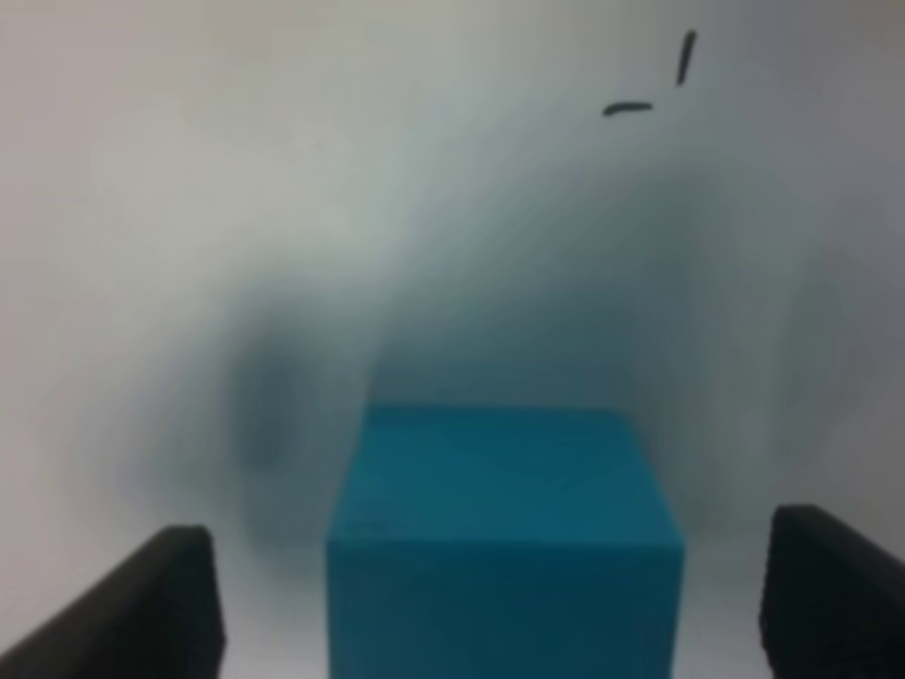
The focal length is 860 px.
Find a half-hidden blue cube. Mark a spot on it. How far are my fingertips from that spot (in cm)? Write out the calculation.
Where the fingertips would meet: pixel (473, 555), depth ≈ 12.0 cm
Half-hidden blue cube: pixel (502, 480), depth ≈ 11.2 cm
Ahead = object depth − fingertip depth = 11.2 − 12.0 = -0.8 cm
Right of the fingertips ≈ 0.4 cm
Down from the fingertips ≈ -1.2 cm
Straight-line distance = √(ahead² + right² + down²) = √((-0.8)² + 0.4² + (-1.2)²) = 1.5 cm
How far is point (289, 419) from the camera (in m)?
0.136
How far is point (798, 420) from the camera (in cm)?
13.7
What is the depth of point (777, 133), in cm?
12.5
